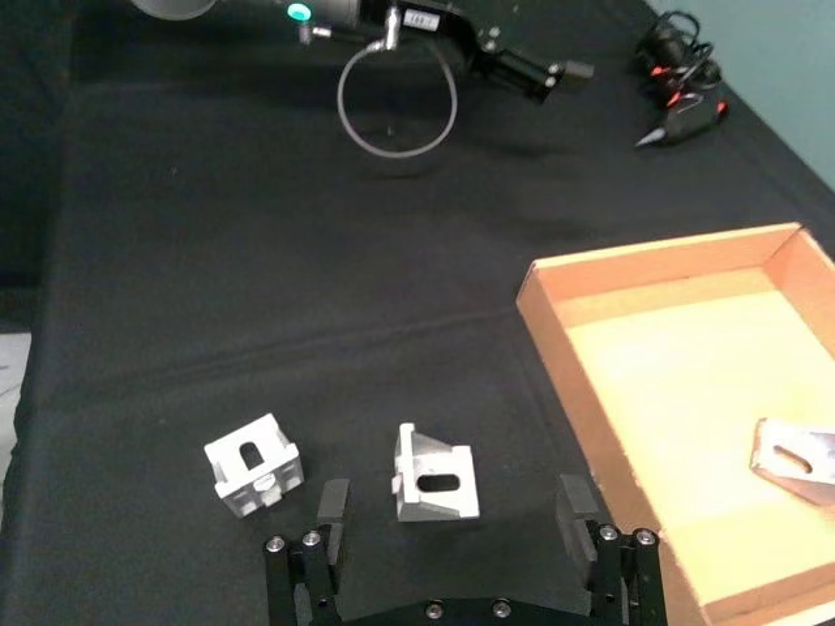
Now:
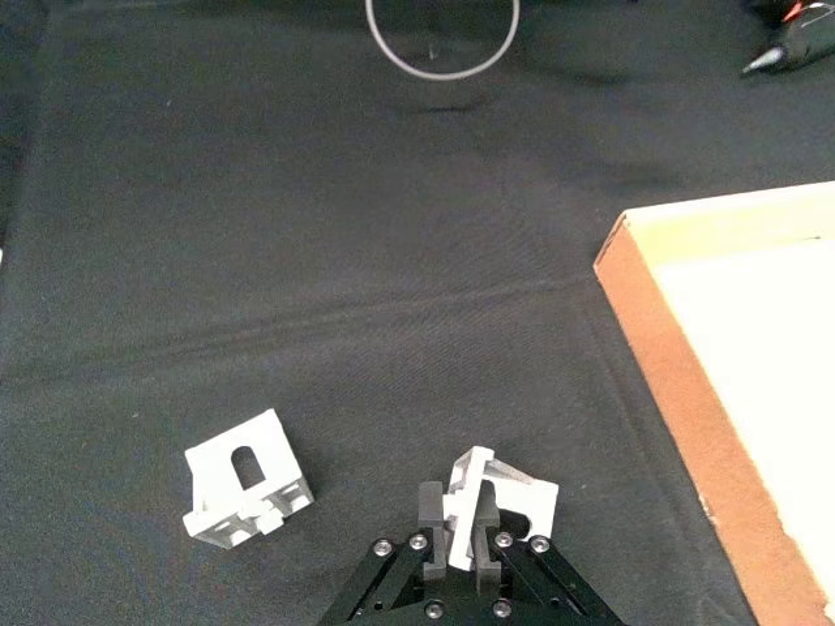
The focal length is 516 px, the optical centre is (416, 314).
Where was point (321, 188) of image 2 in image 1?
[302, 241]
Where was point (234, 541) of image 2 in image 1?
[244, 512]
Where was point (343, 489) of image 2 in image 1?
[326, 473]
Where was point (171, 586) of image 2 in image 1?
[196, 546]
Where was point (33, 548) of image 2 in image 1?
[88, 522]
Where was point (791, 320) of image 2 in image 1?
[664, 340]
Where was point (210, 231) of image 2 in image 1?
[214, 276]
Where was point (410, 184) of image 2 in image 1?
[373, 238]
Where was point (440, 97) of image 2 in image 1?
[396, 166]
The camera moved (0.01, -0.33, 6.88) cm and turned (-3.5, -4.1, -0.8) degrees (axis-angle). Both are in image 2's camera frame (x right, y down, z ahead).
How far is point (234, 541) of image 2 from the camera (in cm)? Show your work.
Match in image 1: (244, 512)
Lens distortion: small
Corrected for the turn = (244, 512) rotated by (3.5, 4.1, 0.8) degrees = (285, 471)
Shift in y = 471 - 541 = -70 px
Pixels from centre = 471 - 314 = 157 px
Depth = (focal length * move down - pixels from centre * move ahead) / shift = (516 * (-0.33) - 157 * 6.88) / (-70) = (-170.28 - 1080.16) / (-70) = -1250.44 / (-70) = 17.9 cm
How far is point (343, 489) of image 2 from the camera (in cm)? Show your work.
Match in image 1: (326, 473)
Lens distortion: small
Corrected for the turn = (326, 473) rotated by (3.5, 4.1, 0.8) degrees = (363, 437)
Shift in y = 437 - 489 = -52 px
Pixels from centre = 437 - 314 = 123 px
Depth = (focal length * move down - pixels from centre * move ahead) / shift = (516 * (-0.33) - 123 * 6.88) / (-52) = (-170.28 - 846.24) / (-52) = -1016.52 / (-52) = 19.5 cm
